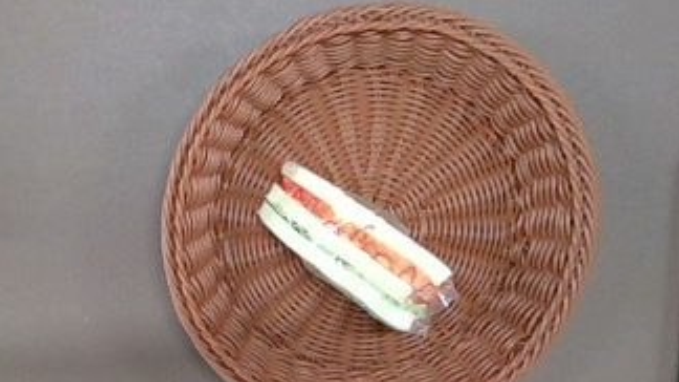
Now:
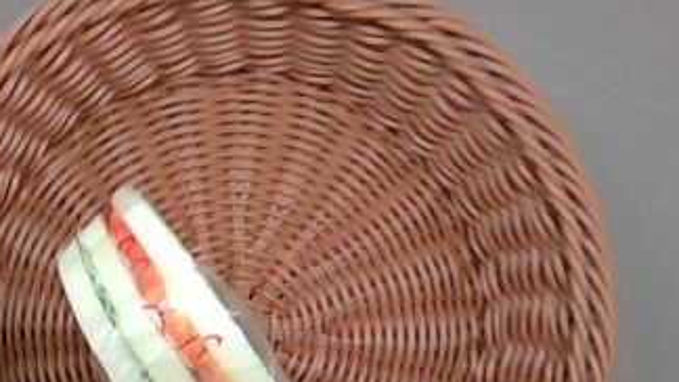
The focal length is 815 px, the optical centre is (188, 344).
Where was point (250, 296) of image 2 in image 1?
[374, 201]
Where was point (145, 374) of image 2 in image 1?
[337, 258]
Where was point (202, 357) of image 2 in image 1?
[366, 239]
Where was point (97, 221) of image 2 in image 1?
[275, 186]
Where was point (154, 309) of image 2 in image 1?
[330, 223]
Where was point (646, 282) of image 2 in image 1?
[611, 116]
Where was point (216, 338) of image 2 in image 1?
[370, 227]
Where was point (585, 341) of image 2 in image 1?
[575, 165]
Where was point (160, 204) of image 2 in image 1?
[307, 165]
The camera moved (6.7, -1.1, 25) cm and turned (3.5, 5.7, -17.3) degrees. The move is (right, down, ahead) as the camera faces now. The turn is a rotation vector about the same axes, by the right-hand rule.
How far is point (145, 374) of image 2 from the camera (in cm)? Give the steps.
Same point in image 1: (337, 258)
Lens distortion: small
Corrected for the turn = (337, 258) rotated by (-3.5, -5.7, 17.3) degrees = (266, 343)
Parallax in x = 266 - 145 = 121 px
Pixels from centre = 266 - 188 = 78 px
Depth = (focal length * move right - pixels from centre * move ahead) / parallax = (815 * 6.7 - 78 * 25) / 121 = (5460.5 - 1950) / 121 = 3510.5 / 121 = 29.0 cm
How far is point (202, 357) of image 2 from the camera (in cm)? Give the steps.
Same point in image 1: (366, 239)
Lens distortion: small
Corrected for the turn = (366, 239) rotated by (-3.5, -5.7, 17.3) degrees = (298, 334)
Parallax in x = 298 - 202 = 96 px
Pixels from centre = 298 - 188 = 110 px
Depth = (focal length * move right - pixels from centre * move ahead) / parallax = (815 * 6.7 - 110 * 25) / 96 = (5460.5 - 2750) / 96 = 2710.5 / 96 = 28.2 cm
